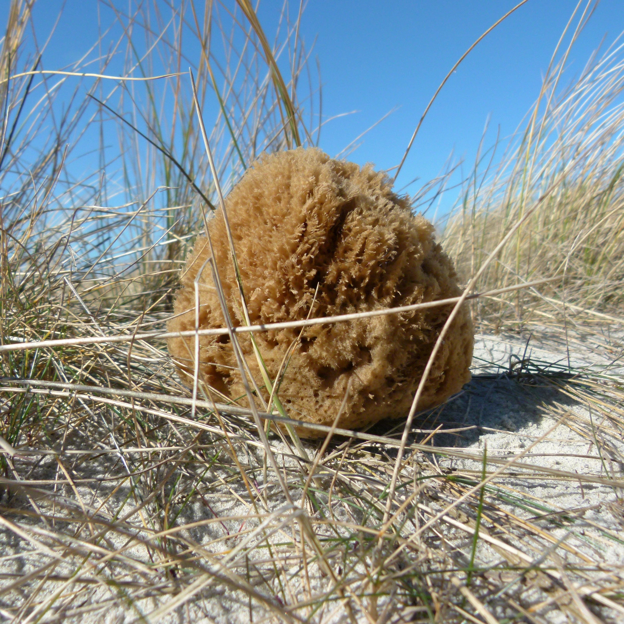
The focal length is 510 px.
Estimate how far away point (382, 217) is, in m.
0.239
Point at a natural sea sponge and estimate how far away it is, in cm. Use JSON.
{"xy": [349, 275], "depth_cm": 23.8}
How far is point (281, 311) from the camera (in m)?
0.239
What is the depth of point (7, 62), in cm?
29.5
